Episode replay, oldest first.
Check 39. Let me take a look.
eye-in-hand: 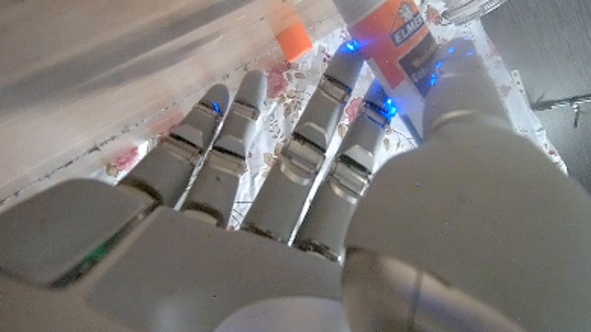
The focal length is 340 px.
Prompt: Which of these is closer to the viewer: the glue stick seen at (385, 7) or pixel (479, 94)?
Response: Pixel (479, 94) is closer to the camera.

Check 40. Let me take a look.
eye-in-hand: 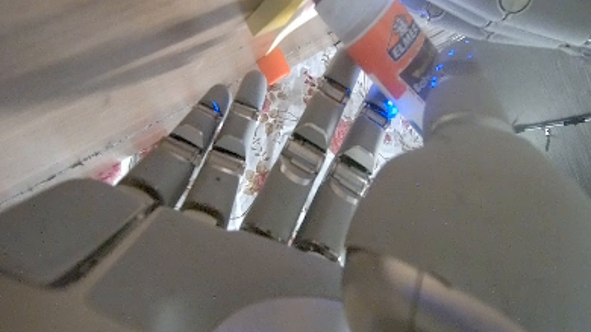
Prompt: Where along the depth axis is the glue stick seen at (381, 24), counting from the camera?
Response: That's 0.121 m.

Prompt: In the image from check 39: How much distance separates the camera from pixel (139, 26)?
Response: It's about 0.110 m away.

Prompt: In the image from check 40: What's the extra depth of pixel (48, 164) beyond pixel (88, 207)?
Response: Something like 0.168 m.

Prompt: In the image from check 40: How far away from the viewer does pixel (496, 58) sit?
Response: Pixel (496, 58) sits about 1.784 m away.

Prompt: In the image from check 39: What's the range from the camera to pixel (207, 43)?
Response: That's 0.180 m.

